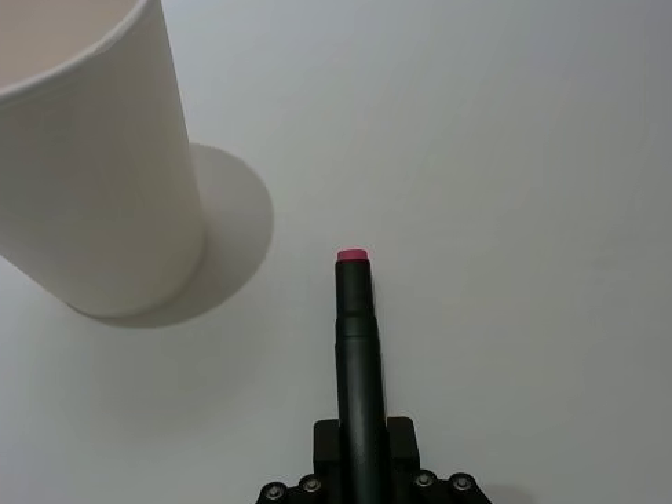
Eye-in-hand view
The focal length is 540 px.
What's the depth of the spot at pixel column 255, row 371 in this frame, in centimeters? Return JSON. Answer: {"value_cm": 20.3}
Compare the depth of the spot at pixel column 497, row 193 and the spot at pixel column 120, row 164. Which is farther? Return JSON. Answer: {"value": "spot at pixel column 497, row 193"}
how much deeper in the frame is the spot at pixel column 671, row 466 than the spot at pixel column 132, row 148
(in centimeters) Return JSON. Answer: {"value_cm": 3.8}
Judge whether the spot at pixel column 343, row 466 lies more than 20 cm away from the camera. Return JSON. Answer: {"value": false}
